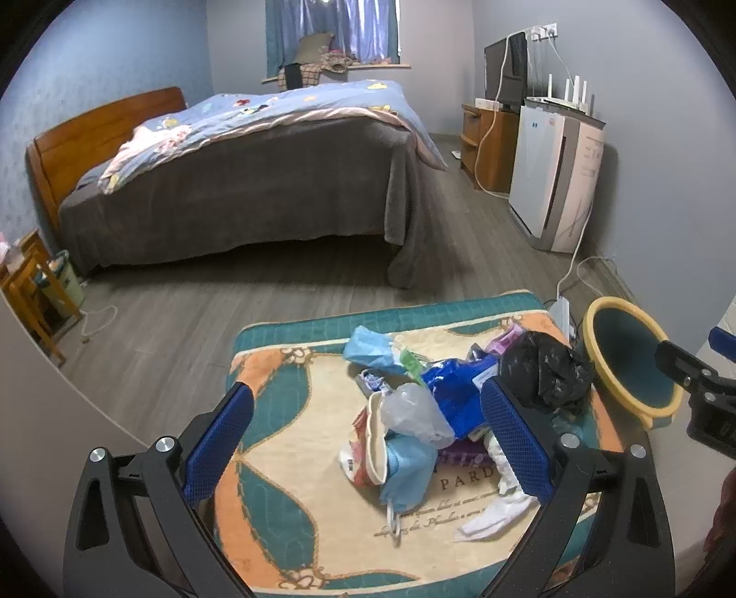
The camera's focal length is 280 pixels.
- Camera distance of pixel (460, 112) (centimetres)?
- approx. 243.0 cm
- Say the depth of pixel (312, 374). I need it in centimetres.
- approx. 36.2 cm
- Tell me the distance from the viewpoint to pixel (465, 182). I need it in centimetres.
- approx. 155.4 cm
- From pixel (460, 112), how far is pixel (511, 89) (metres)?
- approx. 1.762 m
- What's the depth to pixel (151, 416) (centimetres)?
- approx. 52.2 cm
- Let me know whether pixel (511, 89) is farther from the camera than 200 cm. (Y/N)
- N
